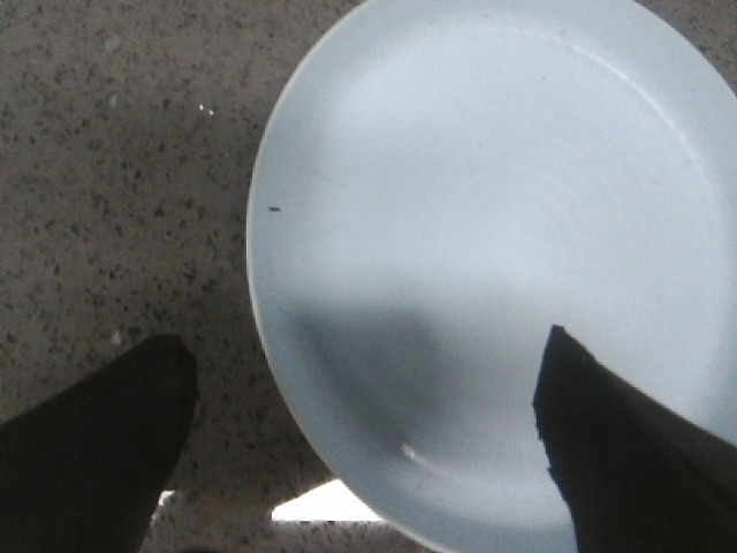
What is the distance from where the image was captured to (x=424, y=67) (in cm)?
19.6

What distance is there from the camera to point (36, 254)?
0.168 meters

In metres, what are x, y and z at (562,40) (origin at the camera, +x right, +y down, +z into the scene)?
(0.071, -0.077, 0.209)

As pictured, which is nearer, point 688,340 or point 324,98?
point 324,98

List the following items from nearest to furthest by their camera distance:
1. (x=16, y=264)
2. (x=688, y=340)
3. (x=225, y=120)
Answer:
(x=16, y=264), (x=225, y=120), (x=688, y=340)

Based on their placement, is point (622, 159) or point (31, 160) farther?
point (622, 159)

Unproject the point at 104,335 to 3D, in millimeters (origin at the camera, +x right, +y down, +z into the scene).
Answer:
(-78, 25, 168)

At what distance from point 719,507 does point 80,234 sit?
0.170m

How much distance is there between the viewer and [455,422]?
0.186 meters

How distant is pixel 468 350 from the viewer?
0.191m

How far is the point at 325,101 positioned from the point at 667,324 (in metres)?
0.147

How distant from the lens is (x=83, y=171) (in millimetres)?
175

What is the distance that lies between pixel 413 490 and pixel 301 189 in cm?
9.8

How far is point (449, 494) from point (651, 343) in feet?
0.308

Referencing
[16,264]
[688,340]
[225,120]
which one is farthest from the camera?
[688,340]

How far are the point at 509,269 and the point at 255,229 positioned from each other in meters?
0.089

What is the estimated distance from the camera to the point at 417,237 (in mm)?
193

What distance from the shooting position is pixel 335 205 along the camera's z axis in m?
0.186

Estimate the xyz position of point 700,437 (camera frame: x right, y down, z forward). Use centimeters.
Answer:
(4.6, 2.6, 8.0)

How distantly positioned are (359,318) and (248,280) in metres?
0.038

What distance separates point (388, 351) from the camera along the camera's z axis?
18.5 centimetres

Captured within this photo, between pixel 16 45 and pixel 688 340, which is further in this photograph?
pixel 688 340

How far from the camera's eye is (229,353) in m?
0.175
